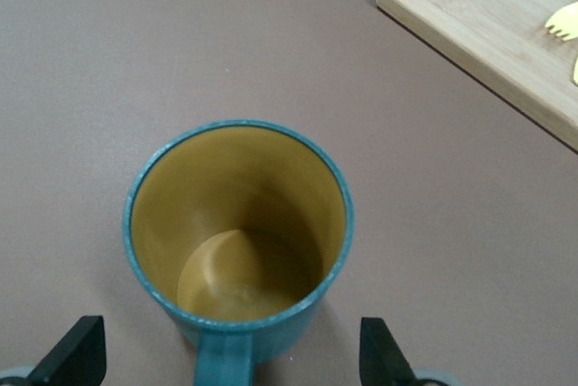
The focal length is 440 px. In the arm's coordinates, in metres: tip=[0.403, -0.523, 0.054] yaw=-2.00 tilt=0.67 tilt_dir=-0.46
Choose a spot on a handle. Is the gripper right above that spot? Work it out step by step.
Handle: at (225, 364)
Going straight down, the gripper lands at: (232, 343)
Offset right in the image ~ -0.001 m
Offset up in the image ~ -0.012 m
Image right, in the arm's axes = (cos(yaw), sin(yaw)) = (cos(-2.00), sin(-2.00)) = (-0.416, -0.909)
Image up, in the arm's axes = (-sin(yaw), cos(yaw)) = (0.909, -0.416)
Move = offset right * image right + offset up * image up = -0.001 * (-0.416, -0.909) + (-0.012) * (0.909, -0.416) = (-0.010, 0.006) m
Target = tip + move = (0.403, -0.523) + (-0.010, 0.006) = (0.393, -0.517) m
Length of the move = sqrt((-0.010)**2 + 0.006**2) = 0.012 m
Lined up (within 0.02 m)? 0.012 < 0.02, so yes
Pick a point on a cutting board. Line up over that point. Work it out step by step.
Cutting board: at (480, 2)
Going straight down, the gripper lands at: (232, 343)
Offset right in the image ~ 0.192 m
Offset up in the image ~ 0.269 m
Image right, in the arm's axes = (cos(yaw), sin(yaw)) = (cos(-2.00), sin(-2.00)) = (-0.416, -0.909)
Image up, in the arm's axes = (-sin(yaw), cos(yaw)) = (0.909, -0.416)
Move = offset right * image right + offset up * image up = 0.192 * (-0.416, -0.909) + 0.269 * (0.909, -0.416) = (0.165, -0.286) m
Target = tip + move = (0.403, -0.523) + (0.165, -0.286) = (0.568, -0.809) m
Length of the move = sqrt(0.165**2 + (-0.286)**2) = 0.330 m
Lined up before moving (within 0.02 m)? 0.330 >= 0.02, so no
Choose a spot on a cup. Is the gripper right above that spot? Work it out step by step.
Cup: at (237, 217)
Going straight down, the gripper lands at: (232, 343)
Offset right in the image ~ -0.001 m
Offset up in the image ~ 0.076 m
Image right, in the arm's axes = (cos(yaw), sin(yaw)) = (cos(-2.00), sin(-2.00)) = (-0.416, -0.909)
Image up, in the arm's axes = (-sin(yaw), cos(yaw)) = (0.909, -0.416)
Move = offset right * image right + offset up * image up = -0.001 * (-0.416, -0.909) + 0.076 * (0.909, -0.416) = (0.070, -0.031) m
Target = tip + move = (0.403, -0.523) + (0.070, -0.031) = (0.473, -0.554) m
Length of the move = sqrt(0.070**2 + (-0.031)**2) = 0.077 m
Lined up (within 0.02 m)? 0.077 >= 0.02, so no
